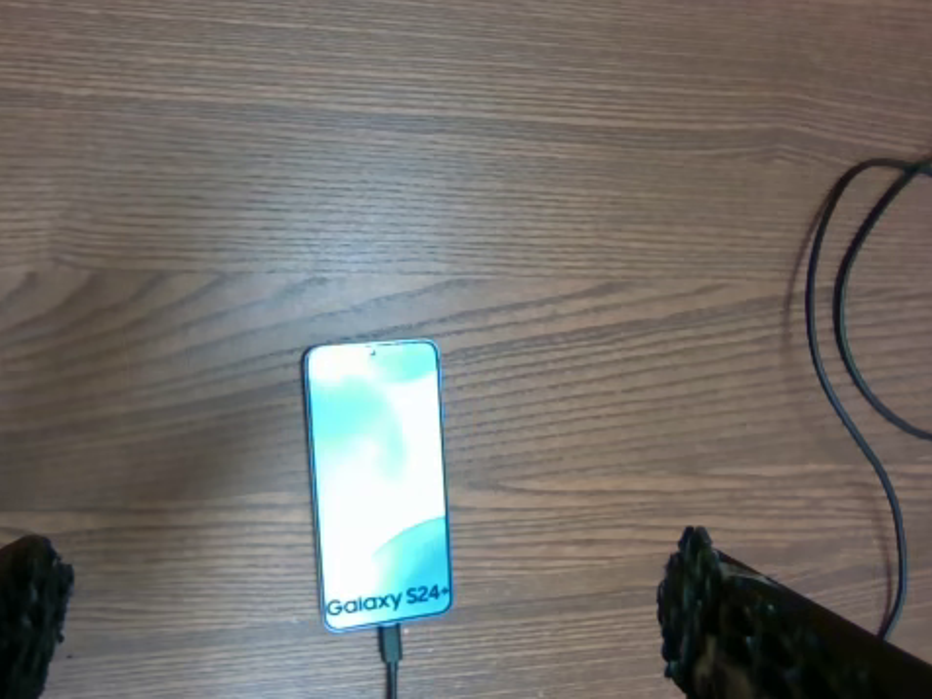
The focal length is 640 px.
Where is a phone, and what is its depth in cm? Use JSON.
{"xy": [374, 379], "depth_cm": 34.8}
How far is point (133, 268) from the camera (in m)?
0.33
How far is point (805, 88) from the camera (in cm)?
41.4
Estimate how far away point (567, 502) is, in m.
0.39
